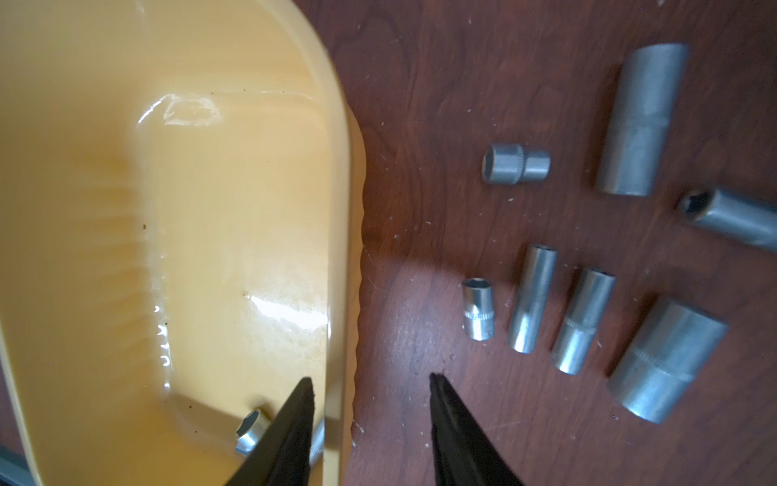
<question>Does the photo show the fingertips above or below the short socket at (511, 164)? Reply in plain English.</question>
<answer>The fingertips appear below the short socket at (511, 164) in the photo.</answer>
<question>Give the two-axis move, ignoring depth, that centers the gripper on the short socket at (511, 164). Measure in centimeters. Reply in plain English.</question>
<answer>Adjust 5.2 cm to the right and 6.4 cm up.</answer>
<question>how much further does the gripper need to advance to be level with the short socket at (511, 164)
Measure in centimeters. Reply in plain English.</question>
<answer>The short socket at (511, 164) is 4.7 cm ahead.</answer>
